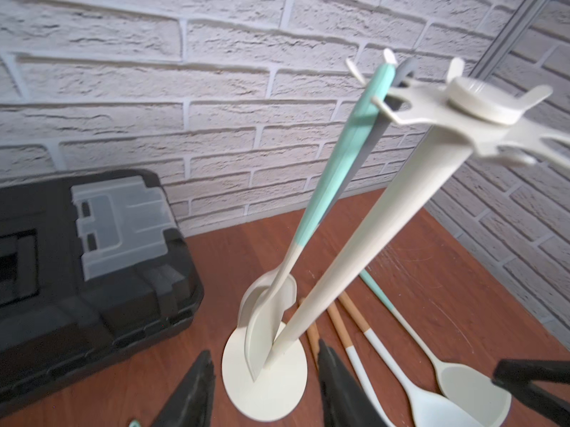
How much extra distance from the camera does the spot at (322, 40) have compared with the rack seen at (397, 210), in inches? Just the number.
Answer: 9.8
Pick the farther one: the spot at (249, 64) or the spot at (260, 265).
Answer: spot at (260, 265)
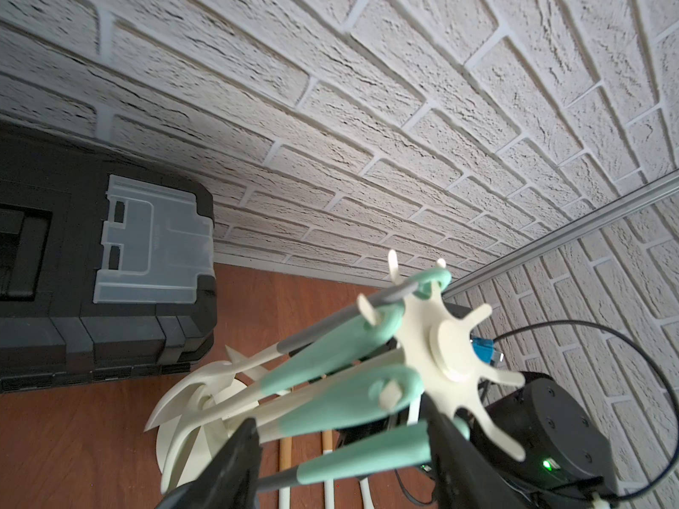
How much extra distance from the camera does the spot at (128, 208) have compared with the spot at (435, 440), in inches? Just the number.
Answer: 8.4
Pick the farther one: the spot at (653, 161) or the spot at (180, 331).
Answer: spot at (653, 161)
